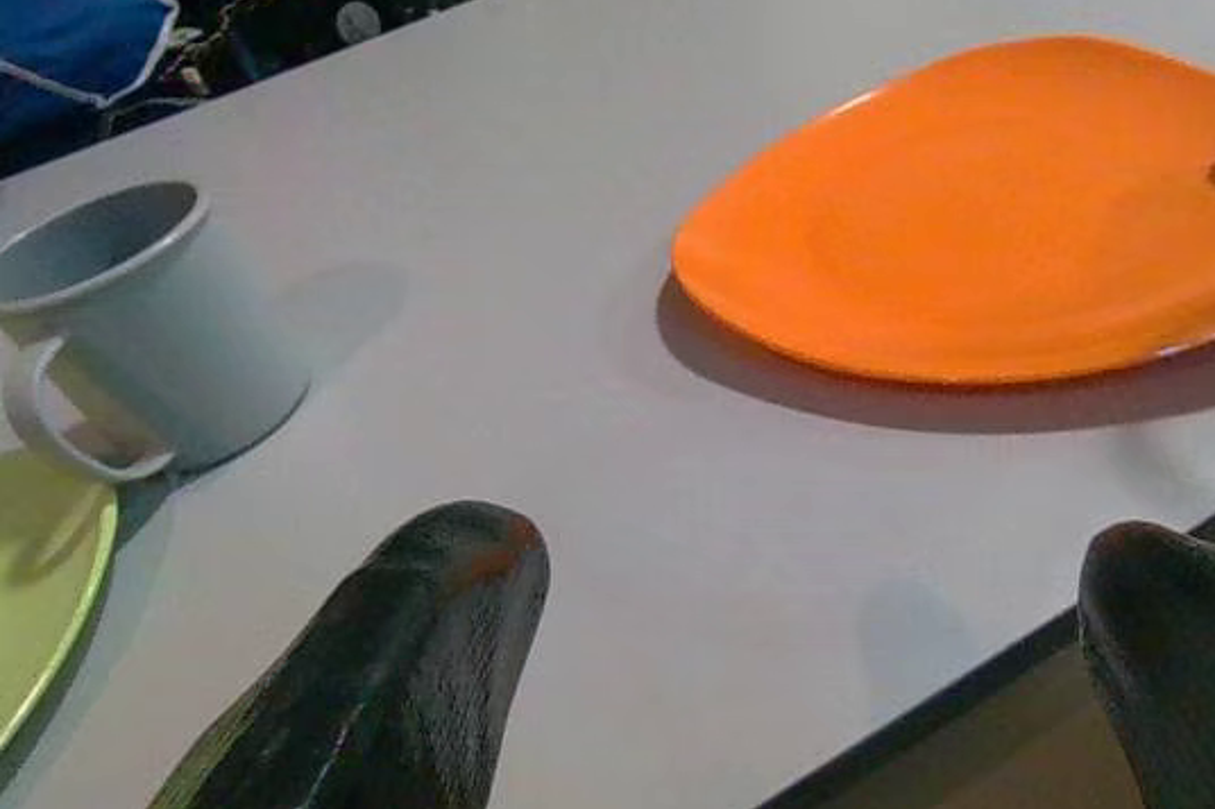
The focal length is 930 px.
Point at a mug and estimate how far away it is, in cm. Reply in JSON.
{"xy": [128, 297], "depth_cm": 29.6}
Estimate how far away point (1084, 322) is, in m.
0.292
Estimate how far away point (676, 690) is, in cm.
23.3
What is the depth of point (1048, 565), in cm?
23.3
